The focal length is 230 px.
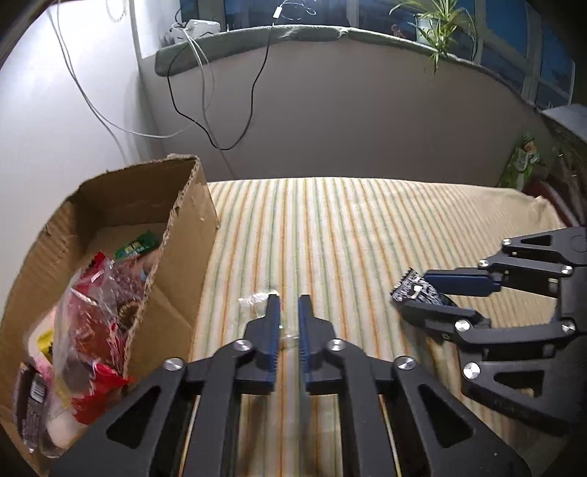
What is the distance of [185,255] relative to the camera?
4.68 inches

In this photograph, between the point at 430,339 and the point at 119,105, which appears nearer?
the point at 430,339

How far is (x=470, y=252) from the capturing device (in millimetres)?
158

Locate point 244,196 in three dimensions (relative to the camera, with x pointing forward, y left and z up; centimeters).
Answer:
(21.0, 4.3, 4.5)

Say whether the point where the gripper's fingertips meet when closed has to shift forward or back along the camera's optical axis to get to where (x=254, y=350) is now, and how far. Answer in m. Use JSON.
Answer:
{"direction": "back", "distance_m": 0.054}

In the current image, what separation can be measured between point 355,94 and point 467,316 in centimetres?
51.2

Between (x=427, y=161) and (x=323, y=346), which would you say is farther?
(x=427, y=161)

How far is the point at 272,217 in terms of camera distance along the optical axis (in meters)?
0.19

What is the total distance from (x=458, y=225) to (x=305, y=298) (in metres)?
0.18

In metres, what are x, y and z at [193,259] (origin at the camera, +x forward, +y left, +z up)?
(0.130, 0.059, -0.009)

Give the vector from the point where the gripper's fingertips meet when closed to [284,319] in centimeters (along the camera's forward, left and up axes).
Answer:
(0.4, 0.3, -1.1)

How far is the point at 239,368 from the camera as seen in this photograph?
0.07 m

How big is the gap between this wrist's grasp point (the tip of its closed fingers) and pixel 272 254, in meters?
0.05

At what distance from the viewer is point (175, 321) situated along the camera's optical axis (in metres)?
0.10

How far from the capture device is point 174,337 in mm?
98

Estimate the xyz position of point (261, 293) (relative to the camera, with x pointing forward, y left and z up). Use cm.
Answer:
(14.6, 1.9, -3.2)

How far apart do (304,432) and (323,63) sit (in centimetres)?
56.7

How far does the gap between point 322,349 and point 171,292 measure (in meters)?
0.07

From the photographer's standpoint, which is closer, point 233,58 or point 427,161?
point 233,58

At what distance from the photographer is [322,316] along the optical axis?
0.440 feet

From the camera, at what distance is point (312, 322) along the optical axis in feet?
0.32

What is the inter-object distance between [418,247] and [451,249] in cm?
3.7

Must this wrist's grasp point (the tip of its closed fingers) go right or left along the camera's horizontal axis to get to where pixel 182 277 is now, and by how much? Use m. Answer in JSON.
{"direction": "left", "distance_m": 0.058}

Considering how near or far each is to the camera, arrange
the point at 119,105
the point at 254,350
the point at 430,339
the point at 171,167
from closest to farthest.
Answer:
the point at 254,350
the point at 430,339
the point at 171,167
the point at 119,105

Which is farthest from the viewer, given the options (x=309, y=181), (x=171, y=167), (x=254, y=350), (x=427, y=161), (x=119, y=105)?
(x=427, y=161)

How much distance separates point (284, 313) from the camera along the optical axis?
0.14m

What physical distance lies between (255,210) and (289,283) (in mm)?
79
